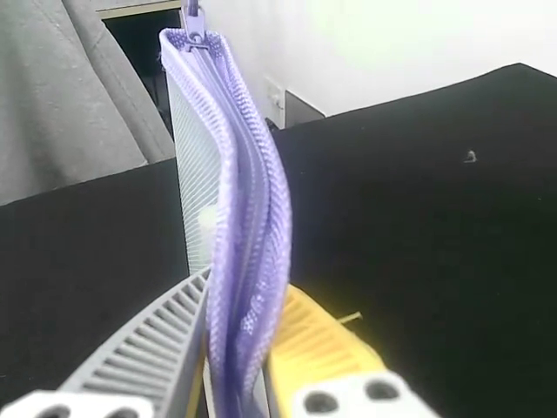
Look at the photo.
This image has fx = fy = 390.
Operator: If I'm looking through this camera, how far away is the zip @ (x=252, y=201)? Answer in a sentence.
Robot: In camera coordinates, the zip @ (x=252, y=201) has a depth of 4.0 inches.
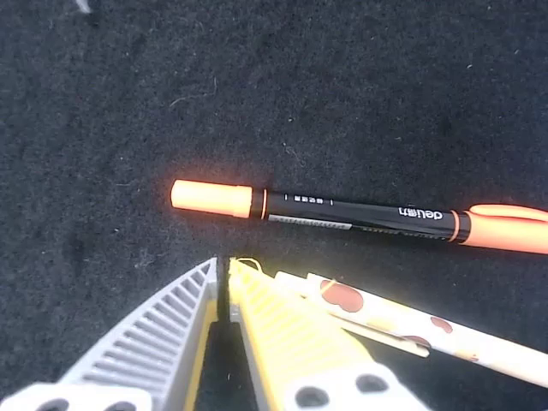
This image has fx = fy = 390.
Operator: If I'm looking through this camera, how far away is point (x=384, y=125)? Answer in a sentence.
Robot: In camera coordinates, point (x=384, y=125) has a depth of 6.4 inches.
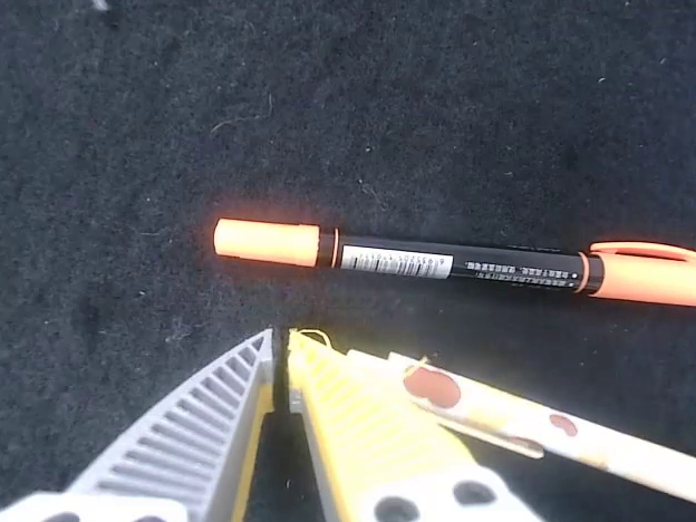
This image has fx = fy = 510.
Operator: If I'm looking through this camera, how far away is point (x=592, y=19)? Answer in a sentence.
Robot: In camera coordinates, point (x=592, y=19) has a depth of 6.6 inches.
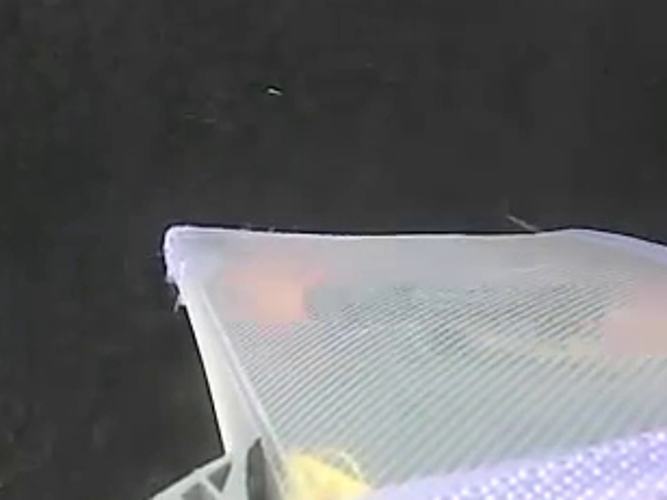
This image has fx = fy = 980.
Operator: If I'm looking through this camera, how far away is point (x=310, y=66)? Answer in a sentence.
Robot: In camera coordinates, point (x=310, y=66) has a depth of 11.9 inches.
